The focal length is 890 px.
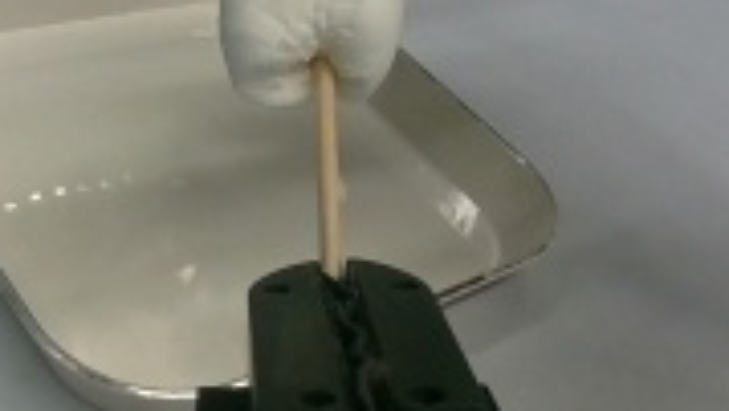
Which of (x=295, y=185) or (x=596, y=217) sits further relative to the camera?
(x=596, y=217)

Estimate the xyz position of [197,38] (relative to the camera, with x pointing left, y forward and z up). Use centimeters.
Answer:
(5.4, 28.4, 5.2)

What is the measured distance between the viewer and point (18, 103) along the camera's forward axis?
234 millimetres

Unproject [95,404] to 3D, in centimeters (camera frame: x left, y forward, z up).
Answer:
(5.4, 17.1, -4.0)

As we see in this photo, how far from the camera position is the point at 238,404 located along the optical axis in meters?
0.088

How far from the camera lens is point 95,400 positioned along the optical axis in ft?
0.553

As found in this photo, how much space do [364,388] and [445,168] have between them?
19.0cm

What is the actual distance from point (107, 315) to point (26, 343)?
20mm

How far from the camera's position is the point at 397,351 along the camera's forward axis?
88 mm

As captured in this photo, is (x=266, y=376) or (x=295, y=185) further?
(x=295, y=185)

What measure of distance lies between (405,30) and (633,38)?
0.109m

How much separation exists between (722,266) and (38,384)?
211 millimetres

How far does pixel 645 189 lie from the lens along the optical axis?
30.7 centimetres

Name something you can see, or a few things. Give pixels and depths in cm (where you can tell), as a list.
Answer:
- empty white tray (79, 168): 22.4 cm
- thin wooden skewer (327, 189)

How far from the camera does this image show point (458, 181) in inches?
10.57

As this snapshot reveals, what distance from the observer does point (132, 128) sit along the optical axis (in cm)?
24.2

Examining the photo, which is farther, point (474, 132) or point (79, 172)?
point (474, 132)

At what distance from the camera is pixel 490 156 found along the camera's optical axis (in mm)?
263
